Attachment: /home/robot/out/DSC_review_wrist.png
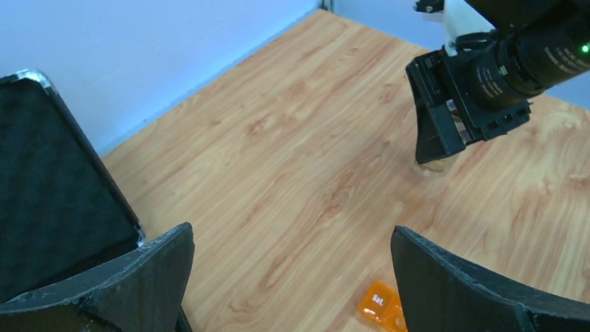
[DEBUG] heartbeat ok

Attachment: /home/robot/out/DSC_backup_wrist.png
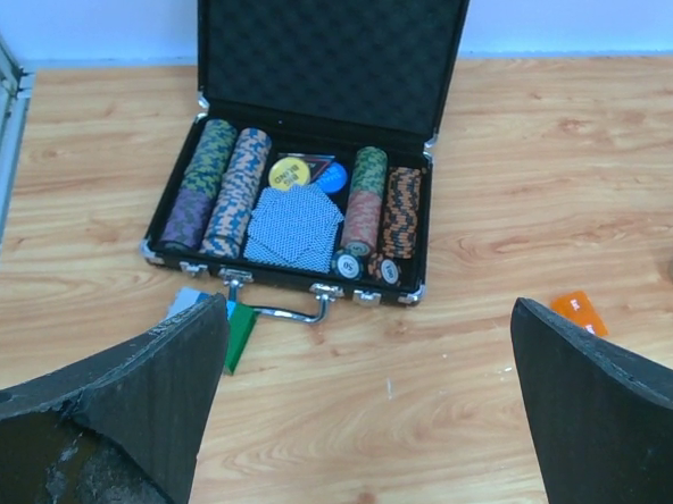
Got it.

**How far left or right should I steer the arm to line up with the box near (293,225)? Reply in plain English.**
3.6 in left to line up with the box near (293,225).

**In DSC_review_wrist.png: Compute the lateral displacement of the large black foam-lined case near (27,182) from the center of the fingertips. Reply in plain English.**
That's 10.6 in left.

